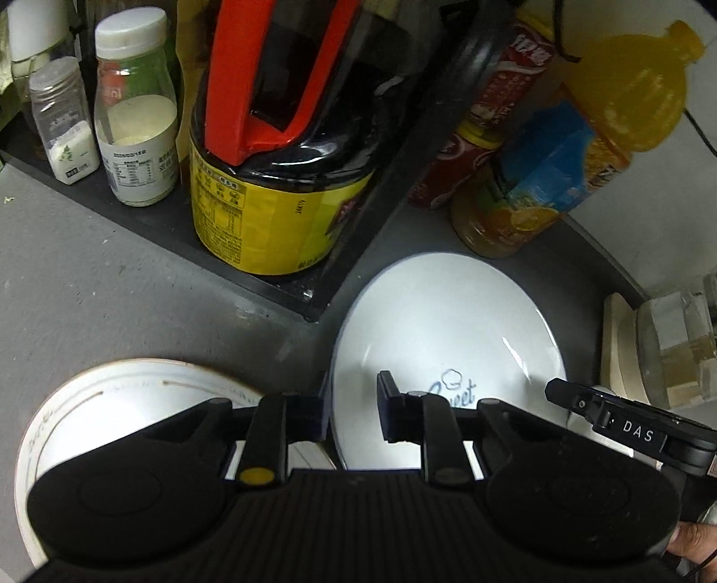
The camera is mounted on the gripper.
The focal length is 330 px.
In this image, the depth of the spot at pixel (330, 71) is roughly 10 centimeters.
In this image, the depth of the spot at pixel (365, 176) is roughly 15 centimeters.
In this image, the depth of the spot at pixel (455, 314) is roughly 25 centimeters.
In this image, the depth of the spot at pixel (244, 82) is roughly 9 centimeters.
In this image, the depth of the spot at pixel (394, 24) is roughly 9 centimeters.
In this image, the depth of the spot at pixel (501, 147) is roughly 24 centimeters.
